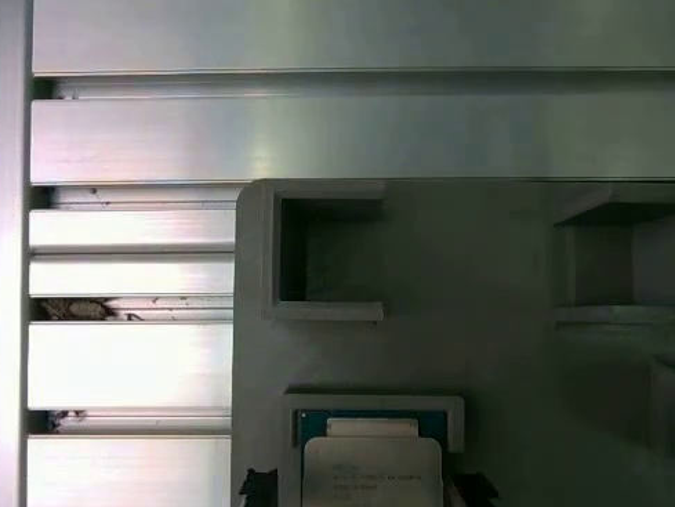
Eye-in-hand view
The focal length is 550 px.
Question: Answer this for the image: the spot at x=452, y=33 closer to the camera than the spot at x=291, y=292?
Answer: no

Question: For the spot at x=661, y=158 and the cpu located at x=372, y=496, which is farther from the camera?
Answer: spot at x=661, y=158

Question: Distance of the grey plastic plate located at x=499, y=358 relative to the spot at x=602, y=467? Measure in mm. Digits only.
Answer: 51

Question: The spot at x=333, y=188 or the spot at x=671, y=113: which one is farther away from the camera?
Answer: spot at x=671, y=113

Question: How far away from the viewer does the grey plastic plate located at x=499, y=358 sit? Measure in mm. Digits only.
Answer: 182

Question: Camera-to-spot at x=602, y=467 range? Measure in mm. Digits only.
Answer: 179

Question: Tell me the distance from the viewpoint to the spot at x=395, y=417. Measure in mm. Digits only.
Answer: 169

